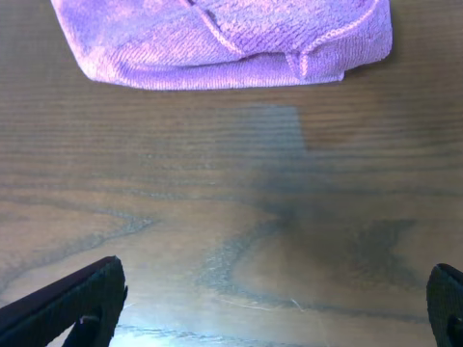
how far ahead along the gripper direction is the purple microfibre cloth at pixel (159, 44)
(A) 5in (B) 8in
A
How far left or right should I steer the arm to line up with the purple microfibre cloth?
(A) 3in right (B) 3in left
B
